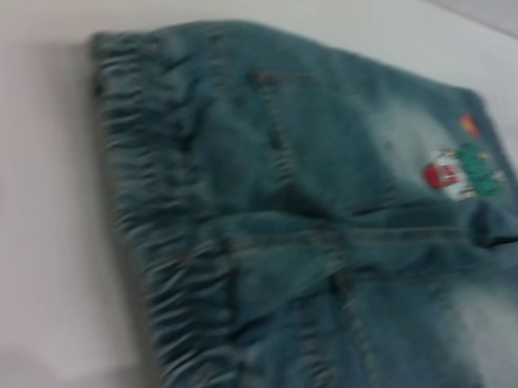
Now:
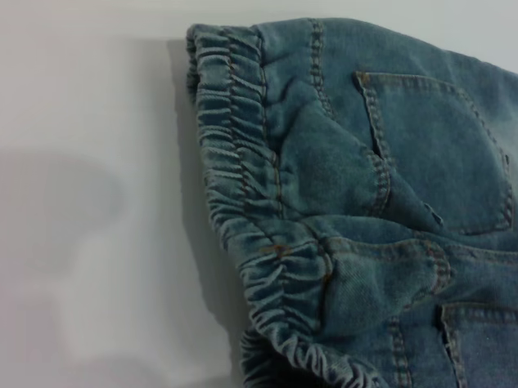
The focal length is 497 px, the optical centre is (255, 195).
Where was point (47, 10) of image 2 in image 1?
out of view
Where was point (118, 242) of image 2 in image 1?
[32, 219]
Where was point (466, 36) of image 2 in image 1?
[353, 37]
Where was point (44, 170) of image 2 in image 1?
out of view
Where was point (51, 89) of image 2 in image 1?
out of view
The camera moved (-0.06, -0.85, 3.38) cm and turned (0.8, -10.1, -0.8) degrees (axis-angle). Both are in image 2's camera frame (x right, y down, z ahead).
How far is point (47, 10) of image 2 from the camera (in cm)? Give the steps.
In image 1: out of view, so can't triangulate
Depth ≈ 31.1 cm
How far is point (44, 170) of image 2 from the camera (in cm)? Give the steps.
In image 1: out of view, so can't triangulate
Depth ≈ 26.8 cm
